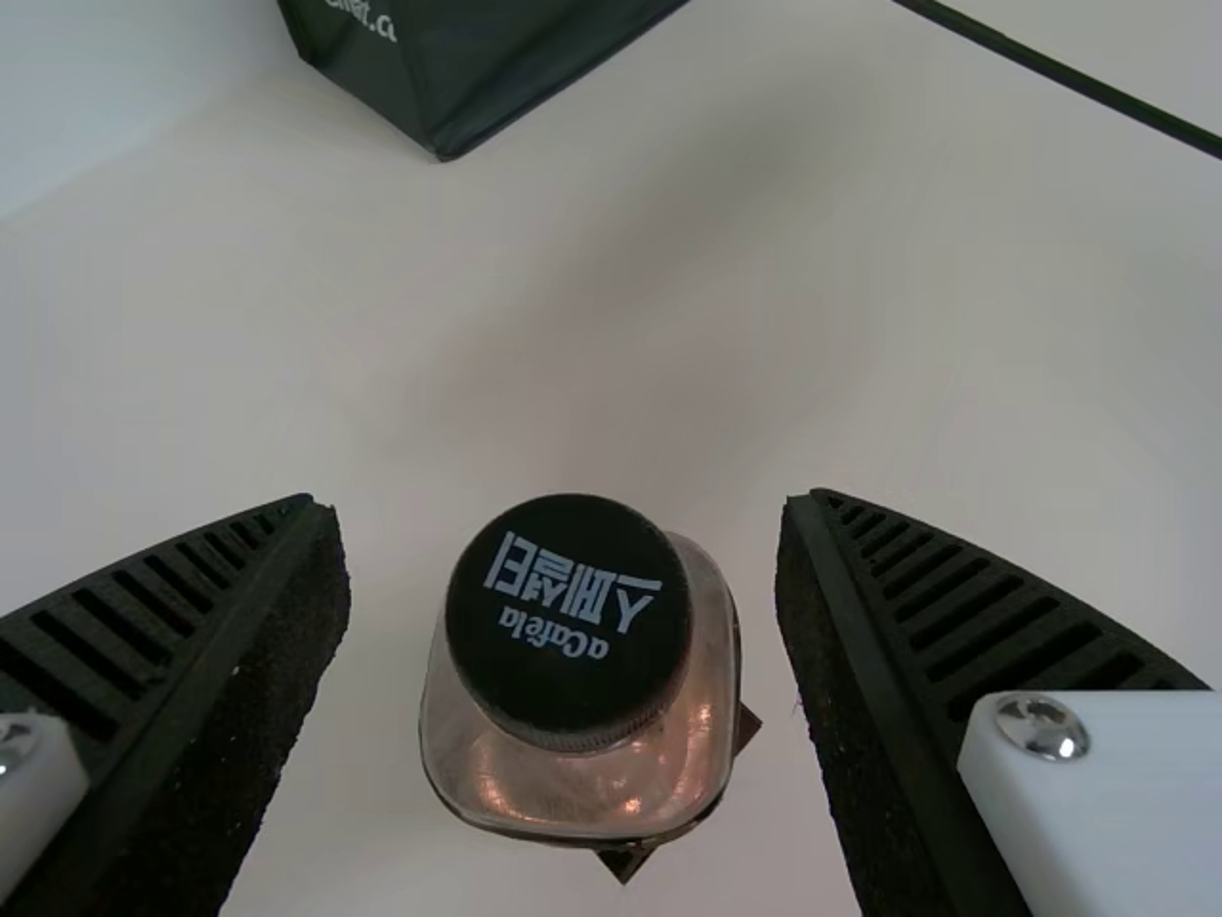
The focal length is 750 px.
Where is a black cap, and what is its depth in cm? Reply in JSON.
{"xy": [566, 602], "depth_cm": 11.6}
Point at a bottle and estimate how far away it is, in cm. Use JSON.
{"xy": [579, 705], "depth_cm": 11.0}
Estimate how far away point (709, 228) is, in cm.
37.1
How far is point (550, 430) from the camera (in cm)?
32.0
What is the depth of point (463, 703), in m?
0.138
